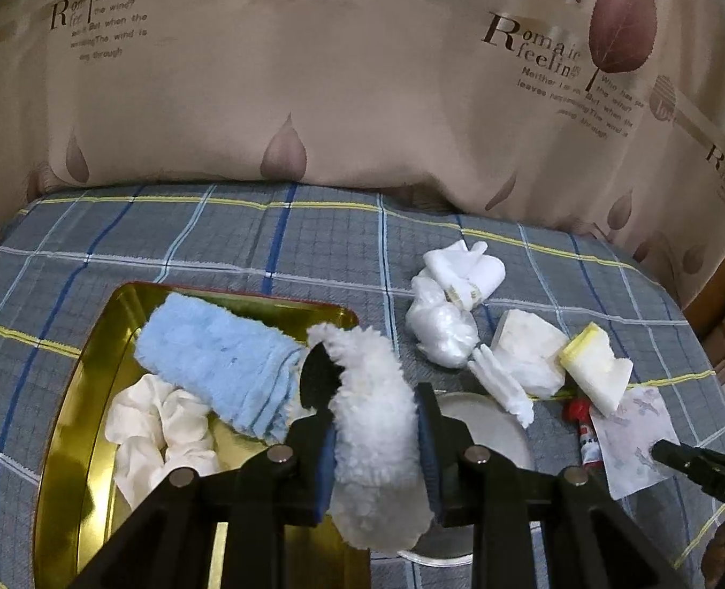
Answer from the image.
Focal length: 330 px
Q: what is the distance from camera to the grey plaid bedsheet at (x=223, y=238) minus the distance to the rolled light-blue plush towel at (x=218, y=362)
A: around 12.2 cm
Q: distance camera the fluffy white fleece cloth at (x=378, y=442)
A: around 9.0 cm
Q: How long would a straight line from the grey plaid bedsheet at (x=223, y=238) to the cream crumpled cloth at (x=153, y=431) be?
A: around 20.5 cm
